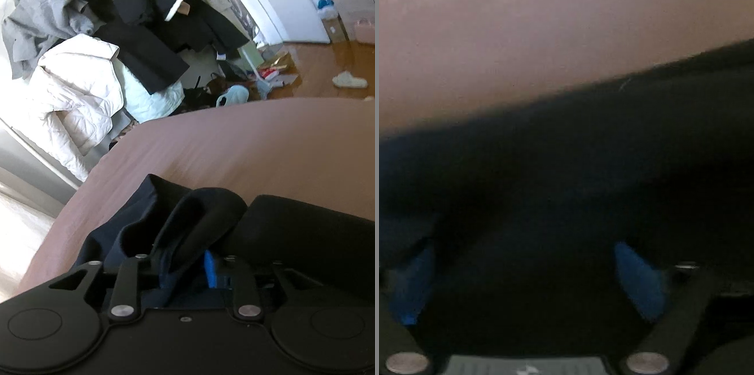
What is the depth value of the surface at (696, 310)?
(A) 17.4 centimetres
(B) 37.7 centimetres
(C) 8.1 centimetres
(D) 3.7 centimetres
C
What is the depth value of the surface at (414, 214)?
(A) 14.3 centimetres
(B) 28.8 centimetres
A
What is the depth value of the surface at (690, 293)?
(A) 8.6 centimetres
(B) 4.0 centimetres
A
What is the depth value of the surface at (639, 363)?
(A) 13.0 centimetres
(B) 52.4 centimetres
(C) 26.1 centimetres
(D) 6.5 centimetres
D
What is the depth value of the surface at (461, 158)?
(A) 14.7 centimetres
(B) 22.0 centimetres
A
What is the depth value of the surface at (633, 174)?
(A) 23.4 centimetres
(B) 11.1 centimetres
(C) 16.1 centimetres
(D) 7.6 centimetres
C
